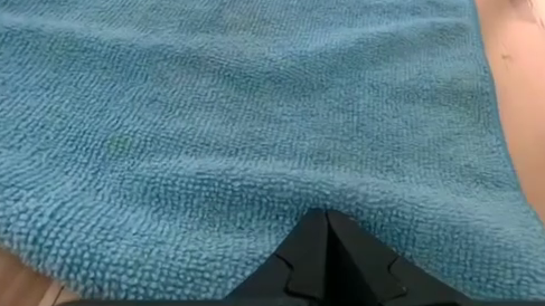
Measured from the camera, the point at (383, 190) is 11.1cm away.
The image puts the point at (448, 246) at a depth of 10.2cm.
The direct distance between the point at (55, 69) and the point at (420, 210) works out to 13.6cm.
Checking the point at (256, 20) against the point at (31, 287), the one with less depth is the point at (31, 287).
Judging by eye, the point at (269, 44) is 15.8cm from the camera.
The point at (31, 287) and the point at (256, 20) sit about 13.2cm from each other.
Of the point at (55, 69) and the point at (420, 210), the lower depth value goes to the point at (420, 210).
